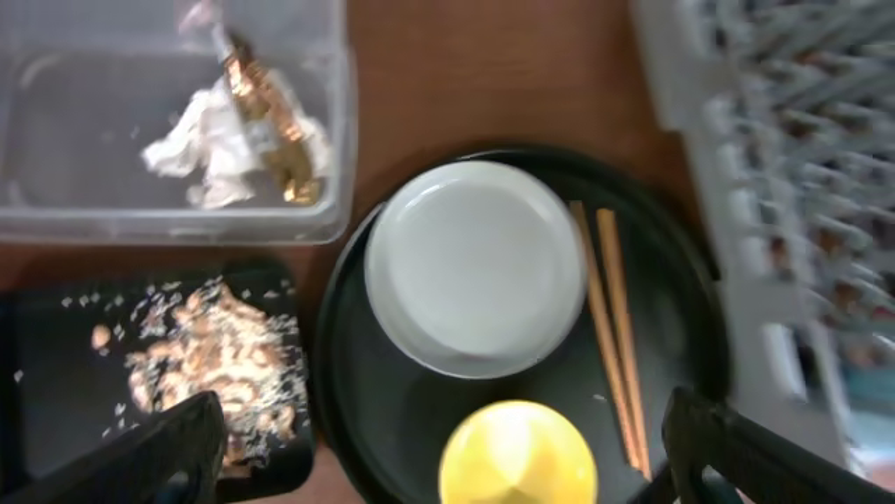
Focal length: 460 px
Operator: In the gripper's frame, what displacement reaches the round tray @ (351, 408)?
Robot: 0.082 metres to the left / 0.216 metres down / 0.218 metres forward
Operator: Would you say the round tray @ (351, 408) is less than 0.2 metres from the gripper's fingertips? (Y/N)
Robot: N
